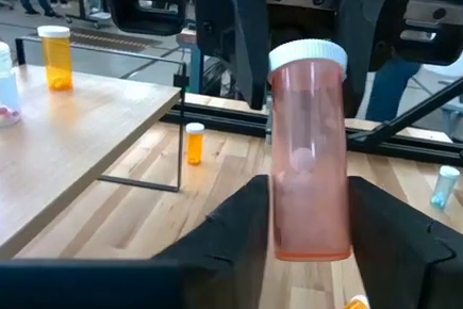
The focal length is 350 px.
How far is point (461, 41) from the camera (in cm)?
16.9
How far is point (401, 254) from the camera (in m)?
0.07
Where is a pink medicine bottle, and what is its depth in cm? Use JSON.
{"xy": [309, 186], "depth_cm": 10.1}
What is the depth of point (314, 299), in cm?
34.3
